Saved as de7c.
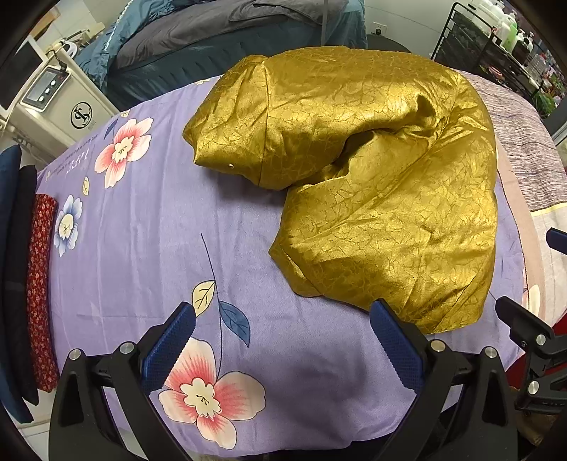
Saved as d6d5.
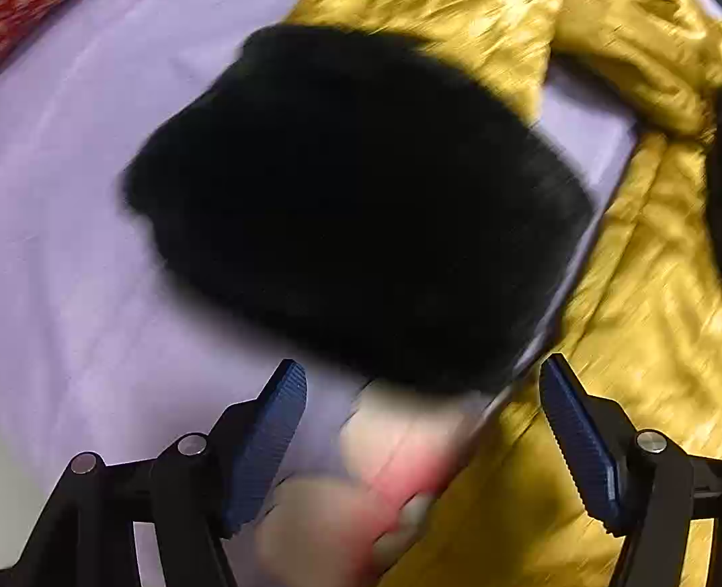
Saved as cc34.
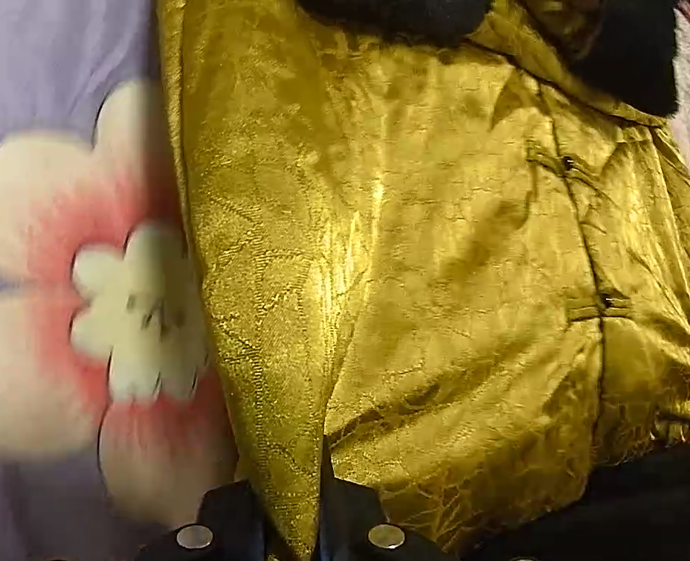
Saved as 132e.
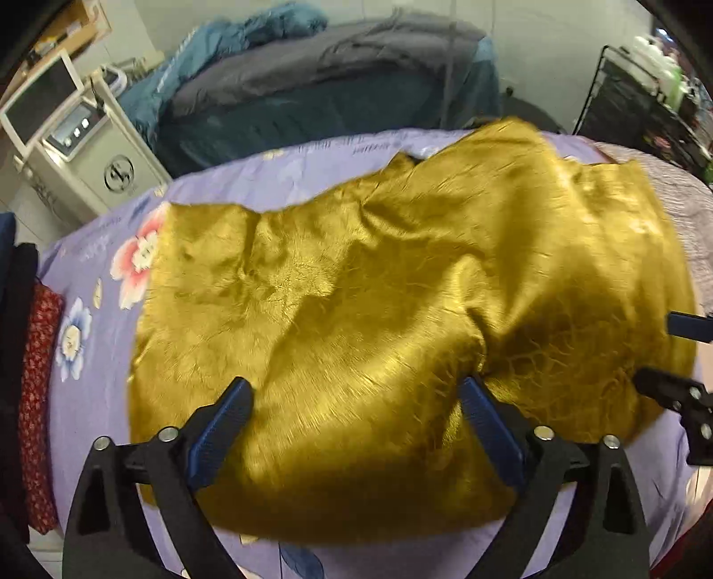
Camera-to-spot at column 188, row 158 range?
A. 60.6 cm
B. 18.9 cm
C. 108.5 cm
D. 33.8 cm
C.
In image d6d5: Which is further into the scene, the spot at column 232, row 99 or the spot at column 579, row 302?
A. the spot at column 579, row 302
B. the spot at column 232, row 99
A.
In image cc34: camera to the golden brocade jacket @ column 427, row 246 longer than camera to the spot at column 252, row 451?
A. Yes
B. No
A.
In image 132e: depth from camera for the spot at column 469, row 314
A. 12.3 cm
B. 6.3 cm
A.
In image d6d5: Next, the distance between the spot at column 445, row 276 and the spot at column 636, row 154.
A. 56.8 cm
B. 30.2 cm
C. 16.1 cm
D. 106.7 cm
C.
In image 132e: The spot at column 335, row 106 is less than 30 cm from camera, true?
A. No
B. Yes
A.
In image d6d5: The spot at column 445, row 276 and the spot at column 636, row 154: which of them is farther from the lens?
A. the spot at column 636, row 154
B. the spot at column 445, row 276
A.
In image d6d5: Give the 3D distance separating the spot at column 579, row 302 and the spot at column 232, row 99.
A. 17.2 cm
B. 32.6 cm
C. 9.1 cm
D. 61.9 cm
A.
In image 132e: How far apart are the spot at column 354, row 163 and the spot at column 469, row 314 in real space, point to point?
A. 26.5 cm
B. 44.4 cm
A.
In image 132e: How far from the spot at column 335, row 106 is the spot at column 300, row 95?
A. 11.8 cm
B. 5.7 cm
A.
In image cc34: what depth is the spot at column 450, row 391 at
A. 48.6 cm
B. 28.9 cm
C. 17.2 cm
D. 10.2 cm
C.
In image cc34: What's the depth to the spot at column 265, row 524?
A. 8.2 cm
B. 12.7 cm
A.
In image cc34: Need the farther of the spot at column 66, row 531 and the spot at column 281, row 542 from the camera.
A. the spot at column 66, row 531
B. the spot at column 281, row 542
A.
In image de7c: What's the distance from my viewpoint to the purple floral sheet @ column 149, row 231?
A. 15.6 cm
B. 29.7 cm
B.
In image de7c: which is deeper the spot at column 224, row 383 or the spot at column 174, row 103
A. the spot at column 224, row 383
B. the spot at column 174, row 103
B.
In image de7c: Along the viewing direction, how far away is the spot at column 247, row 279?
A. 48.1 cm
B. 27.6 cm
B.
